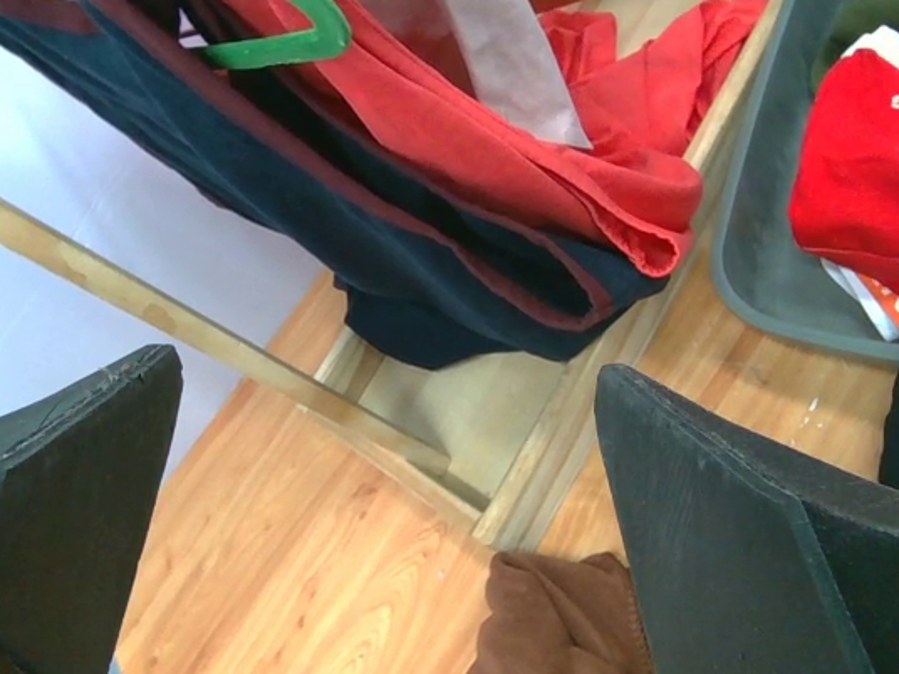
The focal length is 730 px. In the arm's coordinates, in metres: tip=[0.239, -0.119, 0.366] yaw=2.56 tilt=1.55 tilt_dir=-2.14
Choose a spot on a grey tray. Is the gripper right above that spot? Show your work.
Grey tray: pixel (782, 295)
Spot straight below the gripper: (783, 635)
Error right in the picture ≈ 0.047 m
Error up in the picture ≈ 0.205 m
Picture right, in the arm's axes = (cos(yaw), sin(yaw)) = (cos(2.56), sin(2.56)) = (-0.836, 0.549)
Picture up, in the arm's axes = (-sin(yaw), cos(yaw)) = (-0.549, -0.836)
Move = error right · picture right + error up · picture up = 0.047 · (-0.836, 0.549) + 0.205 · (-0.549, -0.836) = (-0.152, -0.146) m
Target = tip + move = (0.239, -0.119) + (-0.152, -0.146) = (0.087, -0.265) m
Length of the move = √((-0.152)² + (-0.146)²) = 0.211 m
Lined up (within 0.02 m)? 0.211 ≥ 0.02, so no
